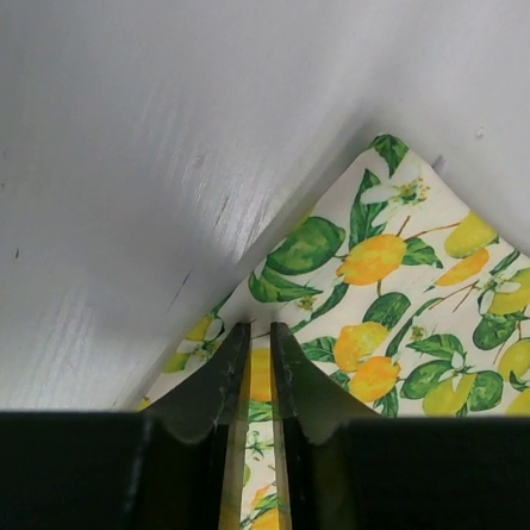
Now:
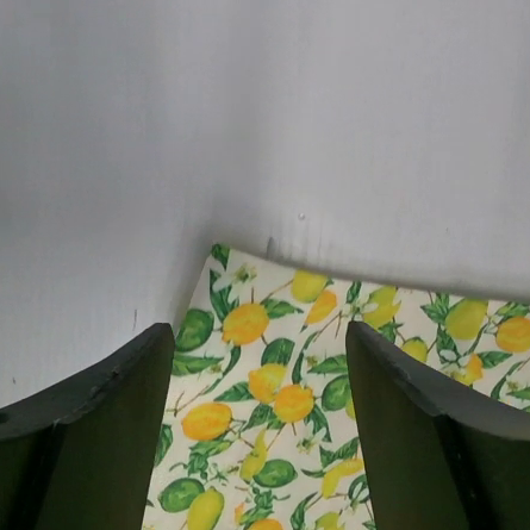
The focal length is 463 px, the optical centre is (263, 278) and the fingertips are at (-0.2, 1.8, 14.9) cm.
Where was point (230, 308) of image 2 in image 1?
[370, 234]
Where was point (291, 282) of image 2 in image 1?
[455, 225]
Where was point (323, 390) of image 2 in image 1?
[411, 371]
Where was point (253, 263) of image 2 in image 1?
[429, 182]
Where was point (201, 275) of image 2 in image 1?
[346, 173]
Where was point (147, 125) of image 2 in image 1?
out of view
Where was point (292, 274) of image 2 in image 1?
[463, 214]
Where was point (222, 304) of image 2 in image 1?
[362, 224]
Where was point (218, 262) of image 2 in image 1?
[383, 163]
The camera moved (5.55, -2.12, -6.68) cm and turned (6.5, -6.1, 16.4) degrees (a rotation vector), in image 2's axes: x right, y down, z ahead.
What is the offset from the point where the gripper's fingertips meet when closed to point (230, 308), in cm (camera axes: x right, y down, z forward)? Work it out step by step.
Match in image 1: (370, 234)
Lens distortion: small
Without the rotation = (370, 234) rotated by (-6.5, 6.1, -16.4) degrees = (412, 249)
Disparity in x = 412 − 230 = 182 px
Pixels from centre = 412 − 263 = 149 px
Depth = (focal length × move right − pixels from centre × move ahead) ÷ disparity = (463 × 5.55 − 149 × (-6.68)) ÷ 182 = (2569.65 − (-995.32)) ÷ 182 = 3564.97 ÷ 182 = 19.6 cm
Right of the camera = (x − centre x) × depth ÷ focal length = (230 − 263) × 19.6 ÷ 463 = -1.4 cm
Down from the camera = (y − centre y) × depth ÷ focal length = (308 − 278) × 19.6 ÷ 463 = 1.3 cm
Offset = (right, down, depth) − fingertips = (-1.4, 1.3, 19.6) − (-0.2, 1.8, 14.9) = (-1.2, -0.5, 4.7) cm
Would closing now pinch that exact spot? no
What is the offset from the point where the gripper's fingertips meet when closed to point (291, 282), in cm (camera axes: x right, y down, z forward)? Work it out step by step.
Match in image 1: (455, 225)
Lens distortion: small
Without the rotation = (455, 225) rotated by (-6.5, 6.1, -16.4) degrees = (495, 215)
Disparity in x = 495 − 291 = 204 px
Pixels from centre = 495 − 263 = 232 px
Depth = (focal length × move right − pixels from centre × move ahead) ÷ disparity = (463 × 5.55 − 232 × (-6.68)) ÷ 204 = (2569.65 − (-1549.76)) ÷ 204 = 4119.41 ÷ 204 = 20.2 cm
Right of the camera = (x − centre x) × depth ÷ focal length = (291 − 263) × 20.2 ÷ 463 = 1.2 cm
Down from the camera = (y − centre y) × depth ÷ focal length = (282 − 278) × 20.2 ÷ 463 = 0.2 cm
Offset = (right, down, depth) − fingertips = (1.2, 0.2, 20.2) − (-0.2, 1.8, 14.9) = (1.4, -1.6, 5.3) cm
Would closing now pinch that exact spot? no
